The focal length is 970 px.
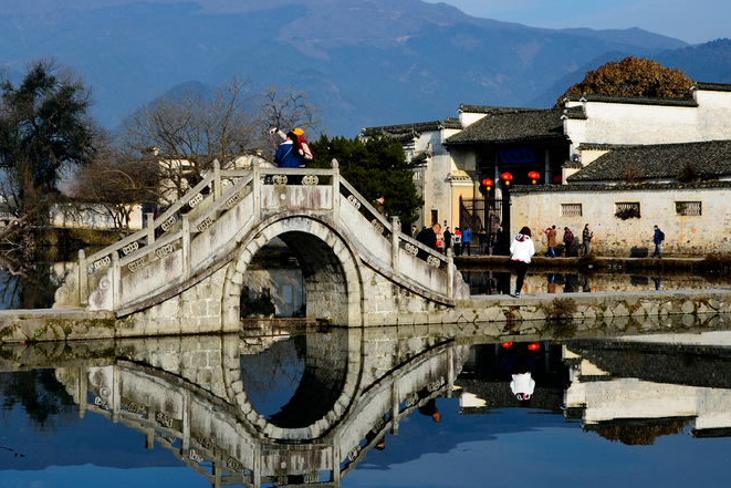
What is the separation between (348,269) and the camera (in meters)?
19.4

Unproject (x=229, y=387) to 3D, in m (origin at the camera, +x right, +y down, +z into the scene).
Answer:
(-1.96, 2.07, 14.01)

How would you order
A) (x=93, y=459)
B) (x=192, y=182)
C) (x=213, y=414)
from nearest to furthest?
1. (x=93, y=459)
2. (x=213, y=414)
3. (x=192, y=182)

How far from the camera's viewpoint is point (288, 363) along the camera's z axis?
16.5 metres

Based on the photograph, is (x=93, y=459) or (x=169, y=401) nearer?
(x=93, y=459)

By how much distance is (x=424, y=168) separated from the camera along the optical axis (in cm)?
5488

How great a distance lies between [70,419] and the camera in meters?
12.0

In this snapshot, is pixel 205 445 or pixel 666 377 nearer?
pixel 205 445

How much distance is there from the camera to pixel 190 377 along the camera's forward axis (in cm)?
1459

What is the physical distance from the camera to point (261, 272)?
3714 cm

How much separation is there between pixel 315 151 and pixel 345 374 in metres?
33.7

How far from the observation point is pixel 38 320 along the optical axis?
679 inches

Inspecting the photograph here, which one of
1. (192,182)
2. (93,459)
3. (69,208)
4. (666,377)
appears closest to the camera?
(93,459)

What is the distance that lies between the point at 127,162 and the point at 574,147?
23.2m

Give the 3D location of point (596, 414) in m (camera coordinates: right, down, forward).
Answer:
(2.97, 2.19, 12.62)

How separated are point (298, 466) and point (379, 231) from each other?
990cm

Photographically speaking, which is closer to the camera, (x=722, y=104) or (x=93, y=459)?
(x=93, y=459)

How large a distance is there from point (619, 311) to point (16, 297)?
16.4 m

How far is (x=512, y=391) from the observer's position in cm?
1417

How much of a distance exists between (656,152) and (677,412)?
32.8m

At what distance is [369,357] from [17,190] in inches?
2185

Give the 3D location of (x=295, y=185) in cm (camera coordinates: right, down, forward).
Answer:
(-135, -114, 1881)

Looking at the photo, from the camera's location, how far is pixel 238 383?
47.3 feet
